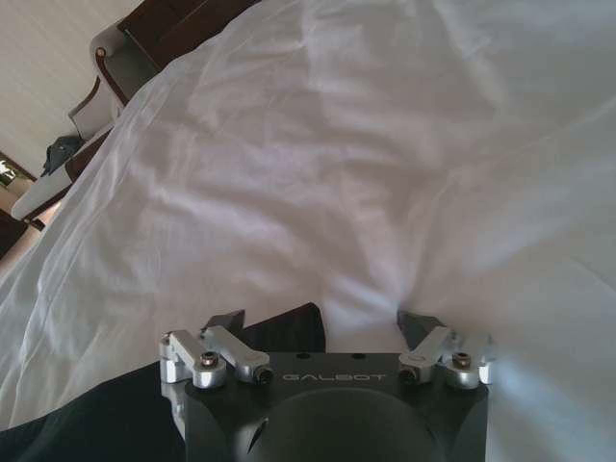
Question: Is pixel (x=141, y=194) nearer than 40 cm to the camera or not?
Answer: nope

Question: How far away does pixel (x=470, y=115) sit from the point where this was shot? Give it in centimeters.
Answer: 27.3 cm, roughly.

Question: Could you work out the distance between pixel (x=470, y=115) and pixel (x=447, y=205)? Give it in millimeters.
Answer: Looks like 88 mm.

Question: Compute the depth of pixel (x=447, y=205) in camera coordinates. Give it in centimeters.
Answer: Approximately 23.1 cm.

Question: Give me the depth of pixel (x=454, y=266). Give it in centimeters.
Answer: The camera is 19.5 cm from pixel (x=454, y=266).

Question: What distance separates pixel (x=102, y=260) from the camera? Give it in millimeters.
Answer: I'd estimate 473 mm.

